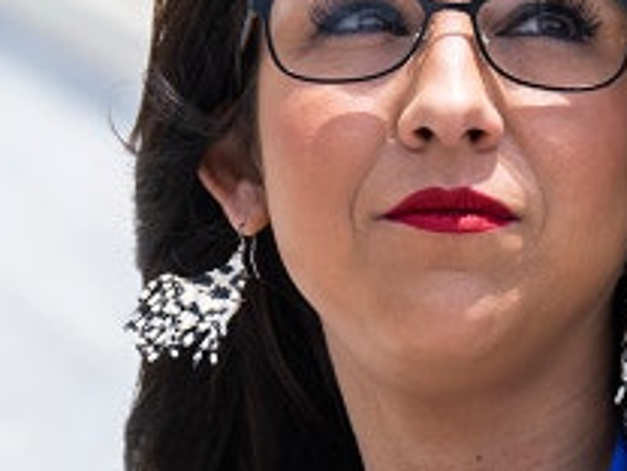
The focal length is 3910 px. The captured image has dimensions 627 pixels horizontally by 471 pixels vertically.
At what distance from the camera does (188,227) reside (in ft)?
11.9

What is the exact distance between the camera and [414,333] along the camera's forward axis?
10.2 ft

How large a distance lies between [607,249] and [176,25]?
56 cm

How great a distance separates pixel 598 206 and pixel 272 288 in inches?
21.8

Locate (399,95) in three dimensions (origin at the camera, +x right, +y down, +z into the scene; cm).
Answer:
(7, -11, 309)

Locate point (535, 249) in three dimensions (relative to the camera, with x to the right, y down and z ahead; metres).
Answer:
(0.17, 0.01, 3.09)

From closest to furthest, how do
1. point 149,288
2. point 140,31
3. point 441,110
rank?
point 441,110 < point 149,288 < point 140,31

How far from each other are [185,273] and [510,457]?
0.49m

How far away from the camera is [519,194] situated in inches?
121

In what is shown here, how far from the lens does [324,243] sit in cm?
316

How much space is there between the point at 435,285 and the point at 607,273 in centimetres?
17

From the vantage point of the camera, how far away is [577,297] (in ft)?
10.4

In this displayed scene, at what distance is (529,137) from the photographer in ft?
10.1

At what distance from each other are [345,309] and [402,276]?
9cm

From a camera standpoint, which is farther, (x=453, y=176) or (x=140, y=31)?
(x=140, y=31)

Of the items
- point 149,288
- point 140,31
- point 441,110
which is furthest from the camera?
point 140,31

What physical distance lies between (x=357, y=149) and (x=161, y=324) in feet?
1.72

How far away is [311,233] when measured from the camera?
3.18 m

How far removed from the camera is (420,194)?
121 inches

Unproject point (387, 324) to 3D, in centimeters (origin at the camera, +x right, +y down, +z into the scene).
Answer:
(6, 7, 314)

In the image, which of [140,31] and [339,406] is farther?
[140,31]

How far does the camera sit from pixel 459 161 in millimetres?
3047
